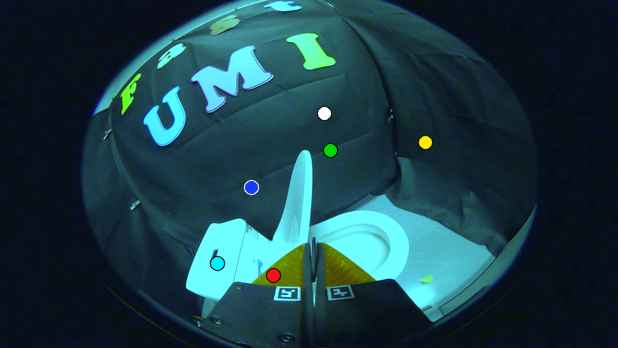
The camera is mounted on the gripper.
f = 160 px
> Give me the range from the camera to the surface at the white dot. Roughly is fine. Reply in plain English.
The surface at the white dot sits about 74 centimetres away.
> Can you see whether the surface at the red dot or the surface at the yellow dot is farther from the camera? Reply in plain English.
The surface at the yellow dot, it's more distant.
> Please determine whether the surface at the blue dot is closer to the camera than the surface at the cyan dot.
no
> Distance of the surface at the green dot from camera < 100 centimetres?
yes
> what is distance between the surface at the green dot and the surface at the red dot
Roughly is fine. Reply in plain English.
My estimate is 82 centimetres.
